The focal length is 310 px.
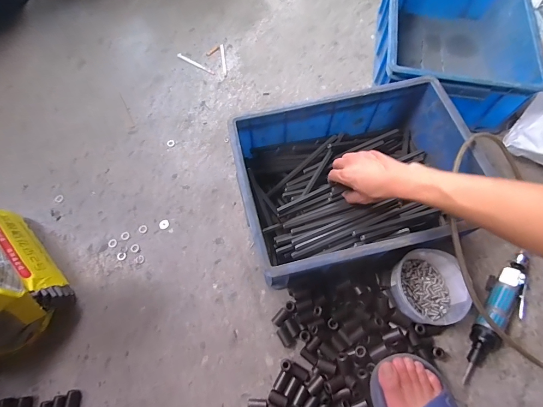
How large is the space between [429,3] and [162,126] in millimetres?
777

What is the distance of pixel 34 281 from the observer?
1.653ft

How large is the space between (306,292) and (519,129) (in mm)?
570

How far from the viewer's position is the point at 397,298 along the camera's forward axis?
50.3cm

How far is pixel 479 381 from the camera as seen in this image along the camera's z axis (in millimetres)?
503

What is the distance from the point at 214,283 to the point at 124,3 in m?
0.896

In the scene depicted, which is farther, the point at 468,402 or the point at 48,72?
the point at 48,72

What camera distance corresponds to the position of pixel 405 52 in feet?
2.626

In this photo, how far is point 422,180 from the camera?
42.9cm

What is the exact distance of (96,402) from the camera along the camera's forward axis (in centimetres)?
50.0

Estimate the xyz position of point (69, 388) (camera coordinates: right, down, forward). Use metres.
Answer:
(-0.334, 0.305, 0.506)

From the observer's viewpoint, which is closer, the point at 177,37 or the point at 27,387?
the point at 27,387

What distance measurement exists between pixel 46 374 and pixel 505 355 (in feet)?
2.545

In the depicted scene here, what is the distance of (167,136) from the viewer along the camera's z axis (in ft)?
2.321

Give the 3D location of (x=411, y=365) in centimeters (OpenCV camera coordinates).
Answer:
(21.1, 24.3, 46.1)

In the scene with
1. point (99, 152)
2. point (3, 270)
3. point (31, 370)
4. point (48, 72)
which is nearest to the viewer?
point (3, 270)

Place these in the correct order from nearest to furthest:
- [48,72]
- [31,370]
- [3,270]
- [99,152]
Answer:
[3,270]
[31,370]
[99,152]
[48,72]

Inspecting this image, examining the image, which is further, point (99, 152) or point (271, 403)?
point (99, 152)

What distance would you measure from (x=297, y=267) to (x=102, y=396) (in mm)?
392

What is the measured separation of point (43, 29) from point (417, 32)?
1059 mm

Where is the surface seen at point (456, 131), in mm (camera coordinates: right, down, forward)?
(327, -128, 541)

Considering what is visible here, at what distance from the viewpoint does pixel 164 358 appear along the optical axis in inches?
20.76

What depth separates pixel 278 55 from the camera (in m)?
0.815
